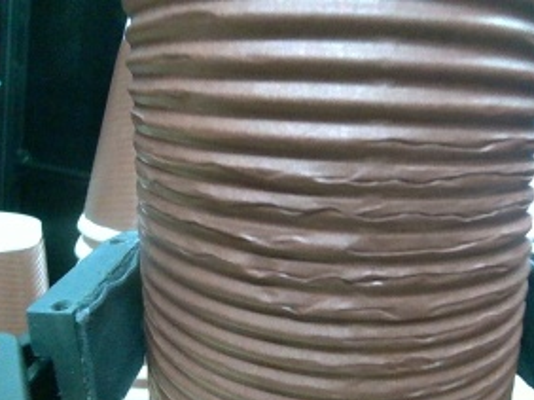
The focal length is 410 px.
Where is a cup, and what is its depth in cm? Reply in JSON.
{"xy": [332, 236], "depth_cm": 5.5}
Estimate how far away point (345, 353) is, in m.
0.058
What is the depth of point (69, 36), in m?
1.203
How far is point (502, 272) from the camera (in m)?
0.064
